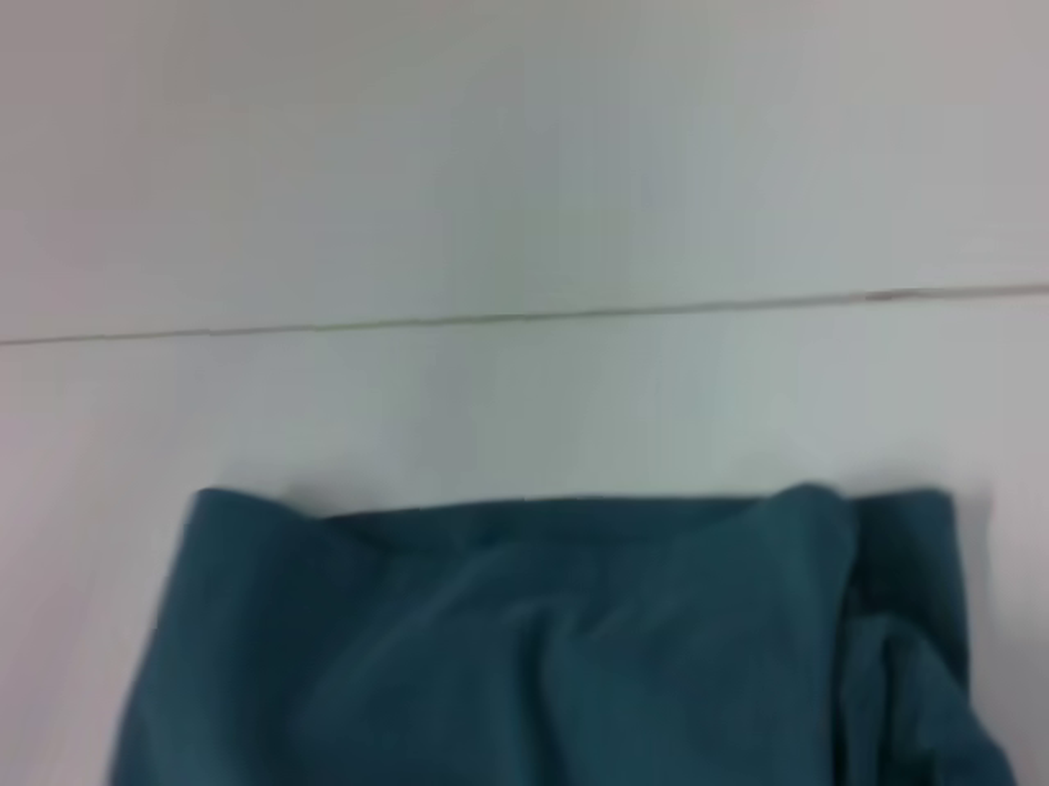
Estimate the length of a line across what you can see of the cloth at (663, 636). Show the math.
Physical span: about 26.8 cm
Endpoints: (154, 636), (966, 636)
Span in pixels = 966 - 154 = 812 px
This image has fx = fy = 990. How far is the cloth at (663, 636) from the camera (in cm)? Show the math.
Distance from the camera = focal length * physical span / span in pixels = 990 * 26.8 / 812 = 32.7 cm
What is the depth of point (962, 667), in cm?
26.3
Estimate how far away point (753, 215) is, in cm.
37.3
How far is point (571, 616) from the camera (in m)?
0.312
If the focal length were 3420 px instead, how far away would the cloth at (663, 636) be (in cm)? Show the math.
Distance from the camera = focal length * physical span / span in pixels = 3420 * 26.8 / 812 = 112.9 cm
